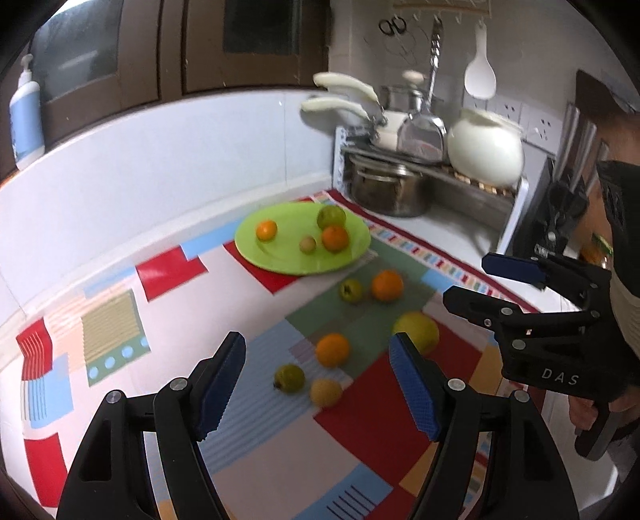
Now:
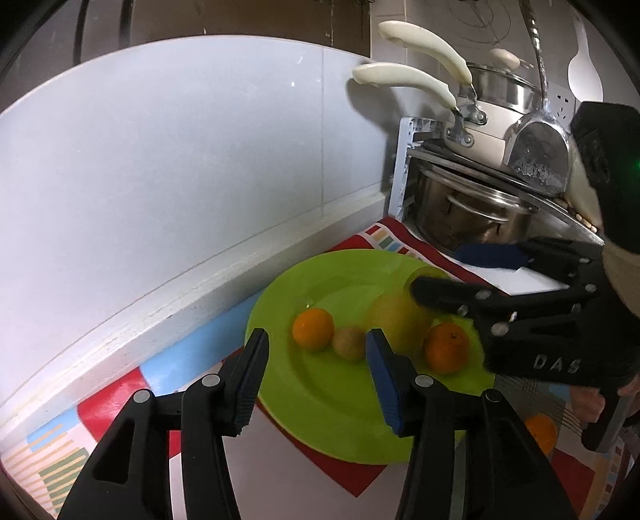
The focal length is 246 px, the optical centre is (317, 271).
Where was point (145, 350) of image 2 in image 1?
[184, 237]
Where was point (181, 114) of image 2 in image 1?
[217, 131]
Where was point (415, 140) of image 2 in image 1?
[347, 140]
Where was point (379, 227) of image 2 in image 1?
[322, 192]
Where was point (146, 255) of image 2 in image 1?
[195, 191]
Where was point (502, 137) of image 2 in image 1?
[396, 132]
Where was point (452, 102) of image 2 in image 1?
[364, 115]
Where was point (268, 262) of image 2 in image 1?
[253, 204]
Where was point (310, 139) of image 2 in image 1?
[278, 143]
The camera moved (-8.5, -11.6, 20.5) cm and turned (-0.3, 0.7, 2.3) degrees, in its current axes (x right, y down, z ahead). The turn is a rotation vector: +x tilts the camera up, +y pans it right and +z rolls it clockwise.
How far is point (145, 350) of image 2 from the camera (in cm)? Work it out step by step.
Match in image 1: (184, 237)
Lens distortion: too large to triangulate
Depth by eye ≈ 16.3 cm
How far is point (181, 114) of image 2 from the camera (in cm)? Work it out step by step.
Match in image 1: (217, 131)
Lens distortion: too large to triangulate
Depth by eye ≈ 12.4 cm
